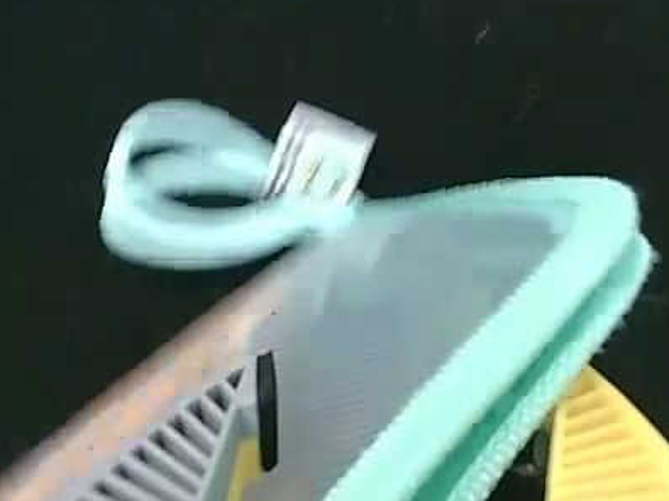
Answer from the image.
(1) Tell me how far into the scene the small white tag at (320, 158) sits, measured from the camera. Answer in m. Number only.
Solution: 0.280
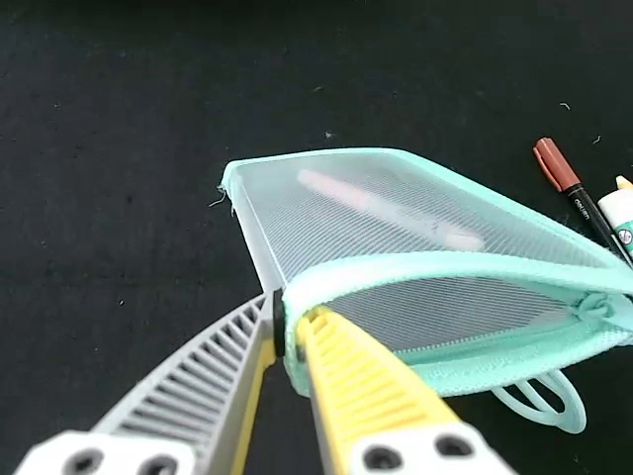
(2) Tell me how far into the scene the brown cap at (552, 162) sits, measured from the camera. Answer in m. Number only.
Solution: 0.289
